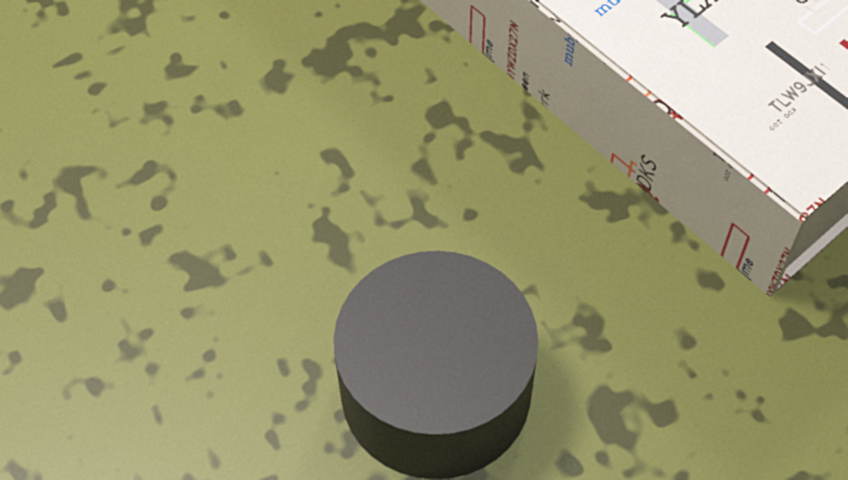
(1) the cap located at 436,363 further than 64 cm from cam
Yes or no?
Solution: no
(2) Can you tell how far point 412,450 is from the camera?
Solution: 25.7 cm
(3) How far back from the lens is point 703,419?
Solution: 27.5 cm
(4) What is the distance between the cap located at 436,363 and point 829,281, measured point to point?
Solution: 9.1 cm
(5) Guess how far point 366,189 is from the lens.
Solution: 30.4 cm
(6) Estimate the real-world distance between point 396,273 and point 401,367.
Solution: 2.0 cm
